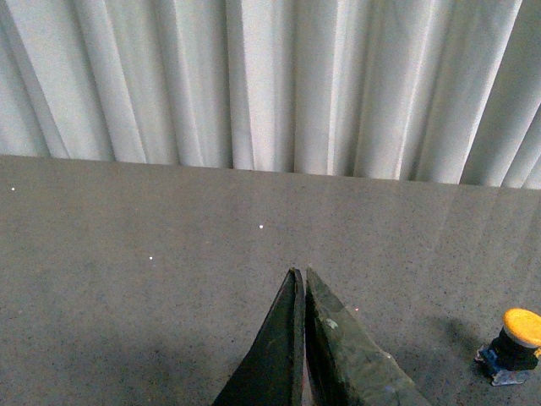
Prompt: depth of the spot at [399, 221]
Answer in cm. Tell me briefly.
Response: About 55.9 cm.

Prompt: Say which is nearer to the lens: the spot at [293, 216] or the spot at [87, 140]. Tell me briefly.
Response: The spot at [293, 216] is closer to the camera.

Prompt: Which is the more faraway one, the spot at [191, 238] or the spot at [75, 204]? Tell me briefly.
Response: Looks like the spot at [75, 204].

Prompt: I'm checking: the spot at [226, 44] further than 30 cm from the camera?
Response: Yes

